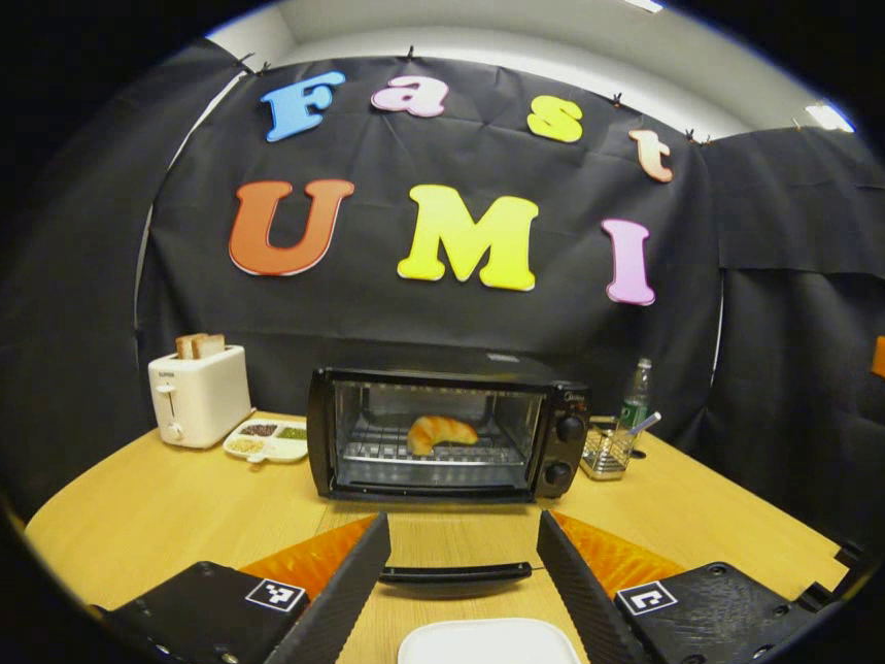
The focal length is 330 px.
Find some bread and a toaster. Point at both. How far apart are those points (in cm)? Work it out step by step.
Bread: at (441, 432), depth: about 41.7 cm
Toaster: at (197, 395), depth: about 35.8 cm
Difference across the image: about 36.7 cm
Depth difference = 41.7 - 35.8 = 5.9 cm
Total distance = sqrt(difference across the image^2 + depth difference^2) = sqrt(36.7^2 + 5.9^2) = 37.2 cm
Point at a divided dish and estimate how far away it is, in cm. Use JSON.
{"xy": [268, 441], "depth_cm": 43.9}
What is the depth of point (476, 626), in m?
0.192
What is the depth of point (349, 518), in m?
0.327
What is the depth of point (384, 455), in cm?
39.7
